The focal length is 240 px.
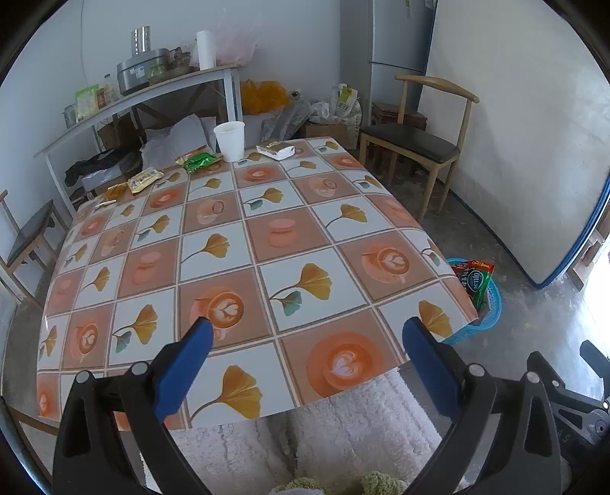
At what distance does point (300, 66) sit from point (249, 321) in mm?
2190

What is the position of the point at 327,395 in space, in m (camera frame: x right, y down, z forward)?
(0.018, 0.113, 0.167)

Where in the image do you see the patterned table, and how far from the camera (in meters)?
(236, 244), 0.295 meters

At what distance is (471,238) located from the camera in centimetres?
99.5

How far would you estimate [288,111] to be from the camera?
1.254 meters

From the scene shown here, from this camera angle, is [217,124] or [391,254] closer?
[391,254]

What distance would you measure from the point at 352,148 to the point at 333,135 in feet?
1.135

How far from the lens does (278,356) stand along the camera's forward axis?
19.1cm

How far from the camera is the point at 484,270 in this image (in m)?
0.457

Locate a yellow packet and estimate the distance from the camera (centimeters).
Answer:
(144,179), 42.8 centimeters

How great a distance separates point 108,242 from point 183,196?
0.173 metres

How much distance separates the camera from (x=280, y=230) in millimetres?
312

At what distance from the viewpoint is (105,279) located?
0.250m

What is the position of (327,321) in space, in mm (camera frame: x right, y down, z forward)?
(21, 62, 215)

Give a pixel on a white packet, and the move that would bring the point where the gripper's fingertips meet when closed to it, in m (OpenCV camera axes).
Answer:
(275, 149), offset (-0.064, -0.269, 0.343)

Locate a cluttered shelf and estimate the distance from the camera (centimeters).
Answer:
[145,95], 60.0 centimeters

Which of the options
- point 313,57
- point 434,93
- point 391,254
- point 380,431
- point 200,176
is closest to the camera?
point 380,431

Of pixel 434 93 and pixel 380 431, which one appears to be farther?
pixel 434 93

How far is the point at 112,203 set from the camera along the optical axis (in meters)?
0.407

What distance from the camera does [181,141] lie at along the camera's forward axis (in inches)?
46.35

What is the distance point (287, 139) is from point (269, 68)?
93.9cm

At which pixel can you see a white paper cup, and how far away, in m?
[230, 141], 0.451 m

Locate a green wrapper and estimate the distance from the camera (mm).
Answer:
(200, 162), 440 mm
